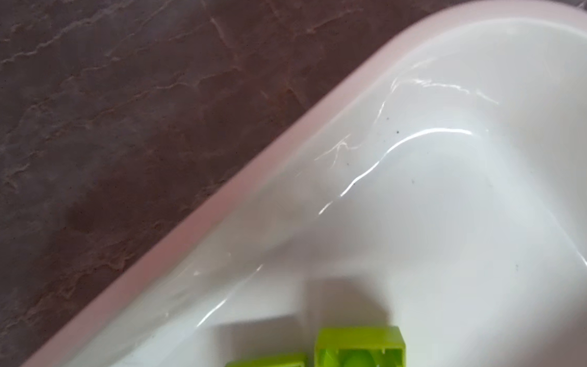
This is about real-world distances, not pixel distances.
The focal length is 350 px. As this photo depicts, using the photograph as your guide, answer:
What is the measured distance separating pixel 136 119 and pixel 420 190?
119 millimetres

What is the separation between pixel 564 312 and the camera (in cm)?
12.4

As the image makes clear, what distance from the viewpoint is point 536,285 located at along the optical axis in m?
0.127

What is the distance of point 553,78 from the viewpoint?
0.085 m

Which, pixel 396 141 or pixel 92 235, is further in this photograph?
pixel 92 235

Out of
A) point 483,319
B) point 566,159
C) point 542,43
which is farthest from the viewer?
point 483,319

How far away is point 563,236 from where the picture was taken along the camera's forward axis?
12.5 cm

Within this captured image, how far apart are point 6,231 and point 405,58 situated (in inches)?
6.73

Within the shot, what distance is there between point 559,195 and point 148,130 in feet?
0.547

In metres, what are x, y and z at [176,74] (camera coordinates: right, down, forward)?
(-0.046, -0.041, 0.158)

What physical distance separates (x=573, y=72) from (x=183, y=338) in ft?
0.509

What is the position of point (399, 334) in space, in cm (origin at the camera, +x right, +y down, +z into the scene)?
(4.1, 5.4, 12.6)

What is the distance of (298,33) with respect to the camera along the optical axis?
15.0 cm

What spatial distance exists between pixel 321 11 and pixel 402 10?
0.110ft

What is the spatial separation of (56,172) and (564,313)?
0.215m

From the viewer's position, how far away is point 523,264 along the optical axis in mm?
128

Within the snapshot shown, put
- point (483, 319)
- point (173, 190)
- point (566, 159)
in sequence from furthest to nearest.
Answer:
point (173, 190)
point (483, 319)
point (566, 159)

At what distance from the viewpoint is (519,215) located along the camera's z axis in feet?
0.425

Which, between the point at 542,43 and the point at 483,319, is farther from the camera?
the point at 483,319

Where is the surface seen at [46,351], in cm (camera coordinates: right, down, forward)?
(-5.4, 3.5, 8.7)

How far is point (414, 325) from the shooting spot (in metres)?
0.134

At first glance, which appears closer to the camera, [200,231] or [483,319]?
[200,231]

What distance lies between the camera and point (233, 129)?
0.153m
